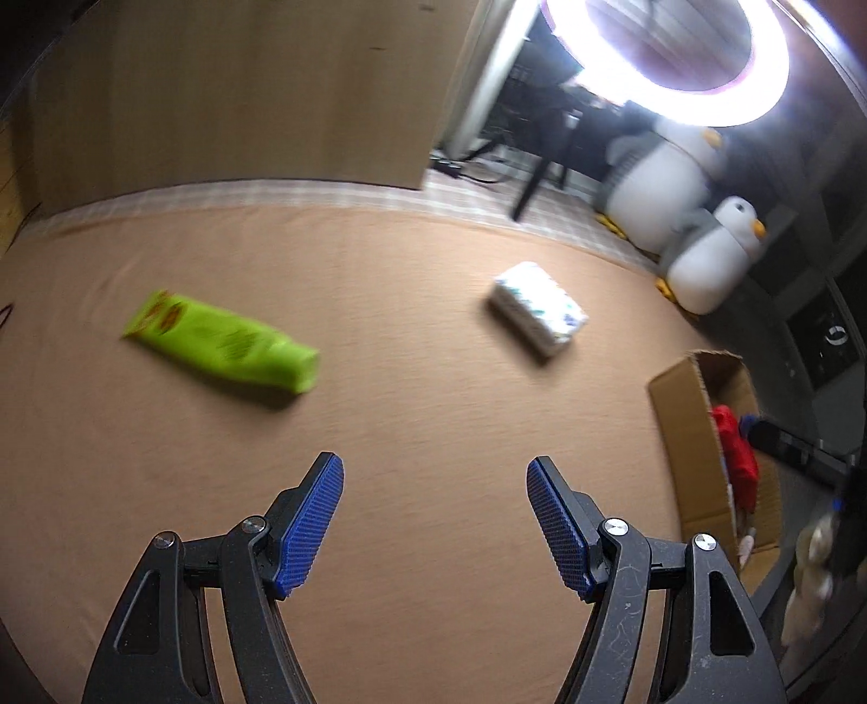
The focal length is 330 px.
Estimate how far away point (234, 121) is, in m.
0.214
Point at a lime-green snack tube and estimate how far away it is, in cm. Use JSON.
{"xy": [219, 340], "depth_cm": 17.7}
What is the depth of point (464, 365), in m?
0.238
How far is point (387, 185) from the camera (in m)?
0.319
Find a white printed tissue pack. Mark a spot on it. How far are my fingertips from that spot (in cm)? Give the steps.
Where the fingertips would meet: pixel (434, 456), depth ≈ 13.1 cm
White printed tissue pack: pixel (537, 307), depth ≈ 24.9 cm
Ahead = object depth − fingertip depth = 24.9 − 13.1 = 11.8 cm
Right of the fingertips ≈ 8.0 cm
Down from the fingertips ≈ -8.3 cm
Total distance = √(ahead² + right² + down²) = √(11.8² + 8.0² + (-8.3)²) = 16.5 cm
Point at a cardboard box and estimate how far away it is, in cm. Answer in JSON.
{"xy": [679, 433], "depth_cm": 24.5}
